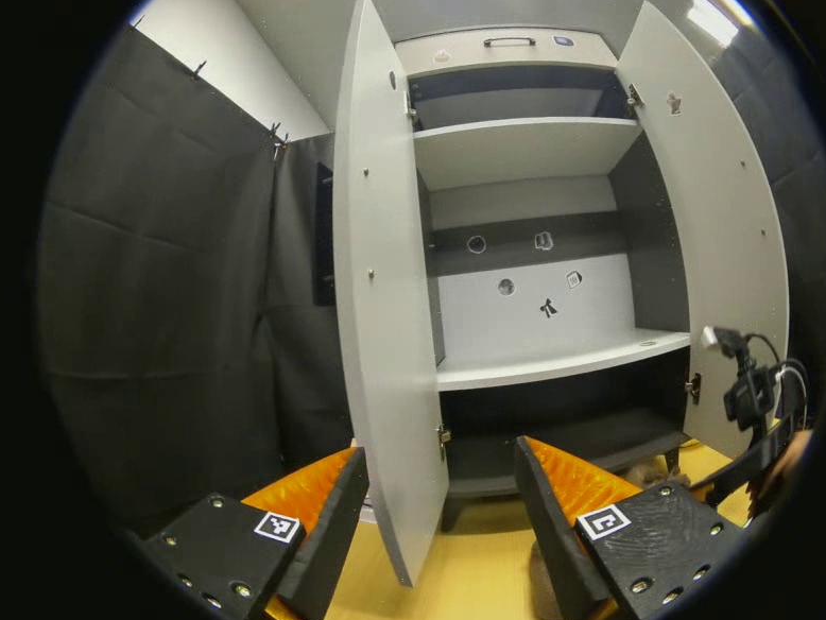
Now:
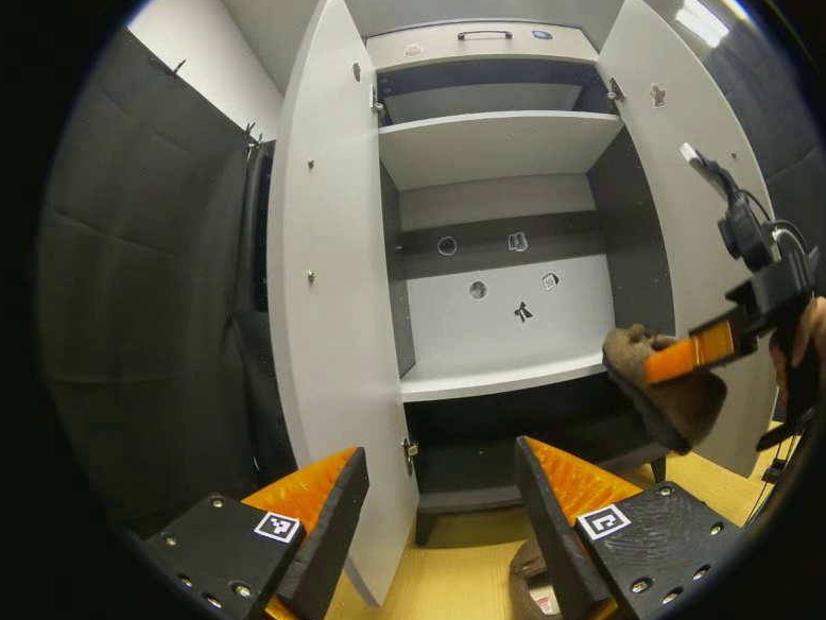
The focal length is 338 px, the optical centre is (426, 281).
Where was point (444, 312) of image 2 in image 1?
[474, 308]
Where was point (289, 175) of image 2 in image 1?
[349, 182]
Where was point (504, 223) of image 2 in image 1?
[530, 223]
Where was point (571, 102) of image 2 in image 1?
[592, 107]
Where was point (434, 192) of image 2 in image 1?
[463, 193]
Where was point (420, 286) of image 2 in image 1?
[451, 282]
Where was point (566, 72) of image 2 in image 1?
[587, 78]
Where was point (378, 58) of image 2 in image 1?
[409, 65]
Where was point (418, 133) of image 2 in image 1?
[451, 137]
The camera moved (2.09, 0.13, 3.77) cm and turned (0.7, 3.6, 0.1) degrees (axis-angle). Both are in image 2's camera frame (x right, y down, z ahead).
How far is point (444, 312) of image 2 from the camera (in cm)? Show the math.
Same point in image 1: (474, 308)
Lens distortion: small
Corrected for the turn = (474, 308) rotated by (-0.7, -3.6, -0.1) degrees = (453, 312)
Disparity in x = 453 − 444 = 9 px, too small to triangulate
Depth by eye ≈ 74.5 cm
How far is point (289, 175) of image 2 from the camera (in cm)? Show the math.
Same point in image 1: (349, 182)
Lens distortion: too large to triangulate
Depth by eye ≈ 22.5 cm
